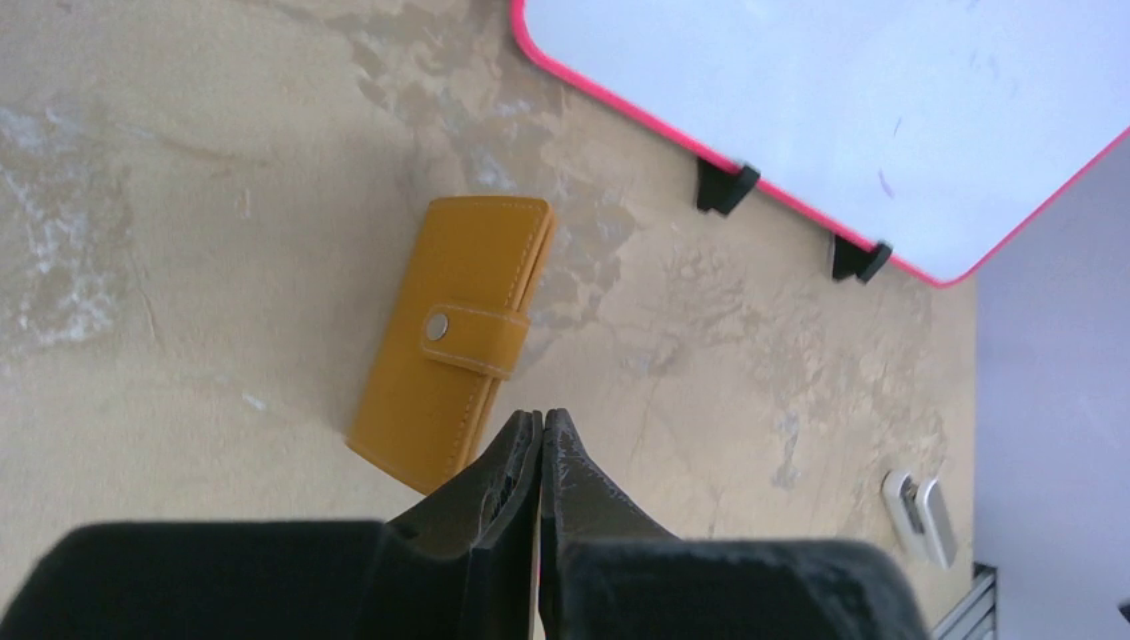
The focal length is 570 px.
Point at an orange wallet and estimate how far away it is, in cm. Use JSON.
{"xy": [453, 340], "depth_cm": 20.2}
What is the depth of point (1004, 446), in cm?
63.0
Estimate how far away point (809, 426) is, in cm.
43.3
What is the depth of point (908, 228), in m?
0.400
